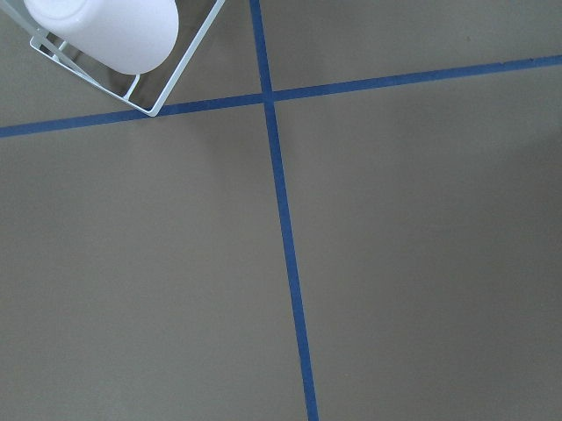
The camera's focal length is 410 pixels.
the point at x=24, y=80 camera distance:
391 millimeters.
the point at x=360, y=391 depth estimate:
387 millimeters.
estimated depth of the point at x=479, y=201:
397 millimeters.
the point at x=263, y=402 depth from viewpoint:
384 millimeters.
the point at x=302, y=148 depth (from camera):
395 millimeters.
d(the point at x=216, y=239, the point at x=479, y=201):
258 millimeters.
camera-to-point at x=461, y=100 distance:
401 millimeters.
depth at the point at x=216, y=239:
390 millimeters.
